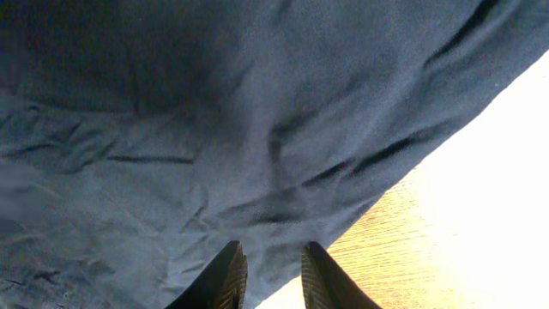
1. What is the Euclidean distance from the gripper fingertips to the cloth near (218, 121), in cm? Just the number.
7.6
